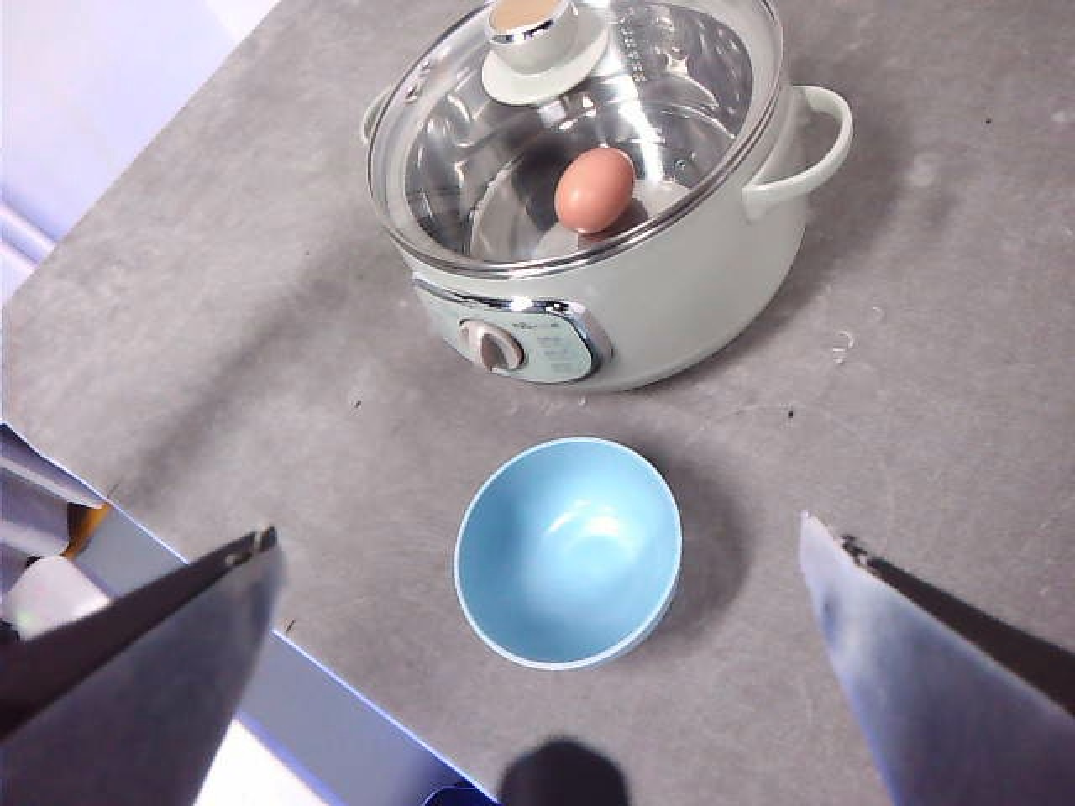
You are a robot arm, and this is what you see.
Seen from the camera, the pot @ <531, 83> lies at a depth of 39.6 cm.
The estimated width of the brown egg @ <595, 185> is 4.6 cm.
